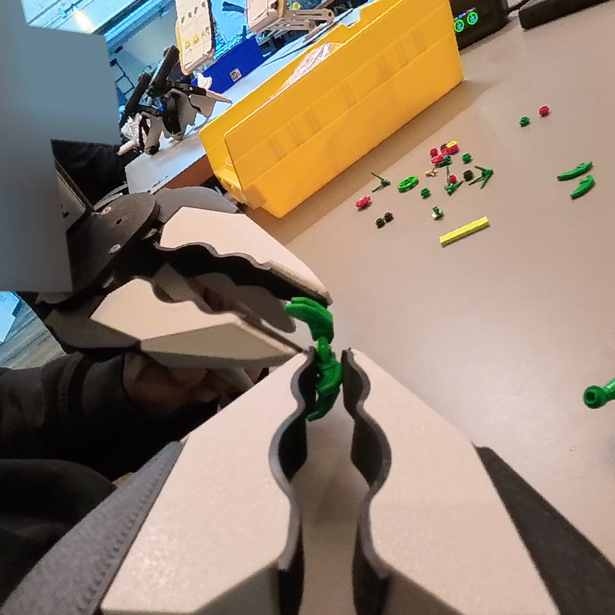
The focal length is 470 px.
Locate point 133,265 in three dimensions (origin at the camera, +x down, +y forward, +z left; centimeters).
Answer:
(-1.5, 23.0, 8.0)

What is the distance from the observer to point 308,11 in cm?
145.0

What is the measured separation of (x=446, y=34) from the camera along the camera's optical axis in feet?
1.824

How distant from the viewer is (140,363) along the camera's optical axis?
0.873ft

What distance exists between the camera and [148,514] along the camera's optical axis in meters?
0.075

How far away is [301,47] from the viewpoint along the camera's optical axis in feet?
4.679

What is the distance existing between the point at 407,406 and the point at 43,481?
25.1 centimetres

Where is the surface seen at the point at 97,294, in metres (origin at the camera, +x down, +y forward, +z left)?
(-0.002, 0.220, 0.093)

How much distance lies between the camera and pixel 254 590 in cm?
6.1

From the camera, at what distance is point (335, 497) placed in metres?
0.199

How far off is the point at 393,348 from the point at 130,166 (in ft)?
5.284

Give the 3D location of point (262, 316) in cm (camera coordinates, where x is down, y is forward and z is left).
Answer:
(0.8, 22.5, 2.1)

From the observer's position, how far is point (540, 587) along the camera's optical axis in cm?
5.9

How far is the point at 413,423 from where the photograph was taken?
0.096m
